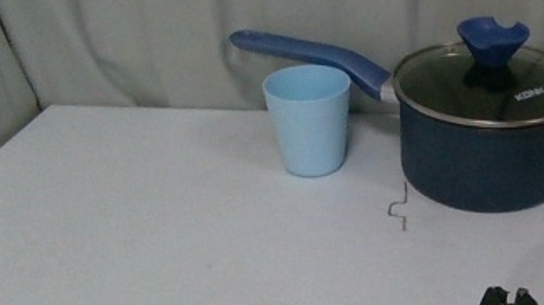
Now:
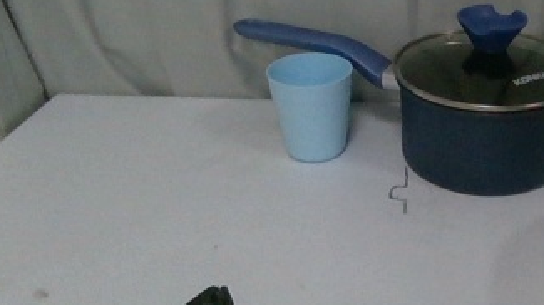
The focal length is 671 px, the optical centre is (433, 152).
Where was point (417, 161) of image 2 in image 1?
[417, 177]
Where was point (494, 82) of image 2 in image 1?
[495, 97]
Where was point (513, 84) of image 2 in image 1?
[514, 99]
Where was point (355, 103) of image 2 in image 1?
[353, 115]
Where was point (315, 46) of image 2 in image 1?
[312, 58]
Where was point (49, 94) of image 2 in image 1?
[42, 106]
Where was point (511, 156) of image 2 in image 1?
[513, 173]
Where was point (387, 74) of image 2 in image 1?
[386, 87]
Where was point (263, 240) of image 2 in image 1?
[259, 259]
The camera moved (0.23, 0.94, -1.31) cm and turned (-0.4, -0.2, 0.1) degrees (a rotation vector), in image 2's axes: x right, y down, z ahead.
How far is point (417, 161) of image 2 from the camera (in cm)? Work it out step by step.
In image 1: (417, 177)
Lens distortion: small
Without the rotation = (417, 177) rotated by (0.4, 0.2, -0.1) degrees = (419, 172)
Shift in y = 172 - 161 = 11 px
Pixels from centre = 172 - 152 = 20 px
Depth = (focal length · move down - pixels from centre · move ahead) / shift = (671 · 0.94 - 20 · (-1.31)) / 11 = (630.74 - (-26.2)) / 11 = 656.94 / 11 = 59.7 cm
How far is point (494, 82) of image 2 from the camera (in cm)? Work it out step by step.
In image 1: (495, 97)
Lens distortion: small
Without the rotation = (495, 97) rotated by (0.4, 0.2, -0.1) degrees = (497, 92)
Shift in y = 92 - 82 = 10 px
Pixels from centre = 92 - 152 = -60 px
Depth = (focal length · move down - pixels from centre · move ahead) / shift = (671 · 0.94 - (-60) · (-1.31)) / 10 = (630.74 - 78.6) / 10 = 552.14 / 10 = 55.2 cm
